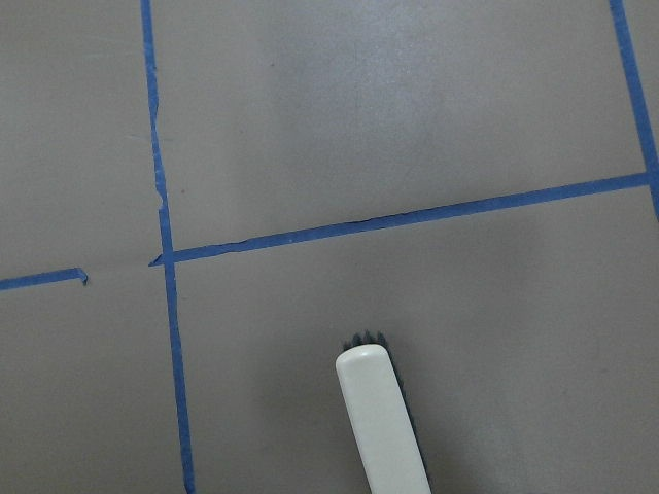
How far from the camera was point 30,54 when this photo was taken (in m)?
0.466

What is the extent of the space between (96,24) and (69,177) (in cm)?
15.1

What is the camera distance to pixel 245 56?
0.426 m

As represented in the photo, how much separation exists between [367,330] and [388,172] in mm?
132

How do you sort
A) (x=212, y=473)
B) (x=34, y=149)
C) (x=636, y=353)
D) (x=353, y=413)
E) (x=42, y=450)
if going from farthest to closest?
(x=34, y=149), (x=42, y=450), (x=212, y=473), (x=636, y=353), (x=353, y=413)

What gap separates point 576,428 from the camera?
13.96 inches

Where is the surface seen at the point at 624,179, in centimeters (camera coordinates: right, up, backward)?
(22.4, 5.0, -36.3)

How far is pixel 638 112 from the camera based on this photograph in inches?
14.37

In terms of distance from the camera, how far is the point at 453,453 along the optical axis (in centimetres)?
36.8

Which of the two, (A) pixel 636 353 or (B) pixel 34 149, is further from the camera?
(B) pixel 34 149

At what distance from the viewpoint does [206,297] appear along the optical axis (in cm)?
41.3

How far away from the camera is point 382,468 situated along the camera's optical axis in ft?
1.053

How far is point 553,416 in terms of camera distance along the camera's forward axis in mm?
358

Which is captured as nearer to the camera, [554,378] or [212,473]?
[554,378]

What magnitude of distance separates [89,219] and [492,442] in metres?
0.395

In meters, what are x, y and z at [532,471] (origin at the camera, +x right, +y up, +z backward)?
(0.152, -0.170, -0.357)

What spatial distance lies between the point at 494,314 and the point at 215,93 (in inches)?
12.02

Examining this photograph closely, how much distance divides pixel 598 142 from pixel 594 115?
0.85 inches

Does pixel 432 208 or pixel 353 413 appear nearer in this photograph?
pixel 353 413

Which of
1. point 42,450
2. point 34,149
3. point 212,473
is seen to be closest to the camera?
point 212,473

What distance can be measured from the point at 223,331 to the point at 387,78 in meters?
0.256

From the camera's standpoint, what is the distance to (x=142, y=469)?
0.410 m

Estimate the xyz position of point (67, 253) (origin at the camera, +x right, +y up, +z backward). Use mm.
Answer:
(-243, -8, -439)
